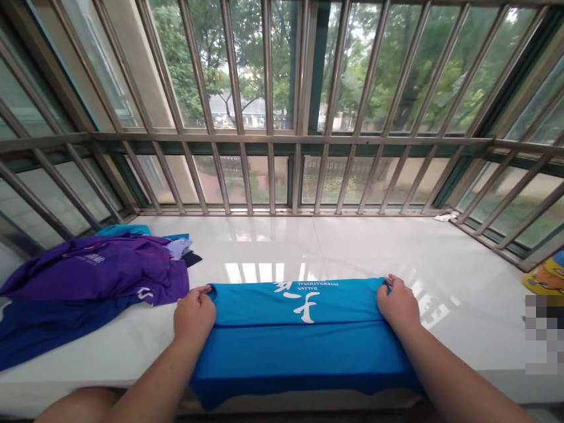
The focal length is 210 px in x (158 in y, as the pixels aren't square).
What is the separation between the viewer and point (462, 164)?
2.780 ft

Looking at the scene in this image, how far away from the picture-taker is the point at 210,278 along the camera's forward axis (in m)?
1.325

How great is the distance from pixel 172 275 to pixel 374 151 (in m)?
0.859

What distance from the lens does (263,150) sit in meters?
0.809

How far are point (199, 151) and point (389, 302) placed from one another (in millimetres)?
890

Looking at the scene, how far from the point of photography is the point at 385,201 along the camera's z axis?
0.924 metres

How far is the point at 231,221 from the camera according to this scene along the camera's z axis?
38.91 inches

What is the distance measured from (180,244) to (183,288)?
20.9cm

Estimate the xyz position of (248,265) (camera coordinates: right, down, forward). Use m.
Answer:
(-0.200, 0.433, 1.252)

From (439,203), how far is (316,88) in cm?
86.9

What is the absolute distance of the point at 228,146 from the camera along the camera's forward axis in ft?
2.642

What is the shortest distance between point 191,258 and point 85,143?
2.063 ft

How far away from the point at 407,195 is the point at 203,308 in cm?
94.1

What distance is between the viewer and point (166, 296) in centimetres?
55.2

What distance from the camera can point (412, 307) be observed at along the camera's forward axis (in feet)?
1.474

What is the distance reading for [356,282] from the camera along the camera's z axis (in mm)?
572

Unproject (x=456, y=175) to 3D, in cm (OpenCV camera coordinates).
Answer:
(77.3, -20.9, 88.5)

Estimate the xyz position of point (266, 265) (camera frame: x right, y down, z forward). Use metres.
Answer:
(-0.095, 0.436, 1.257)
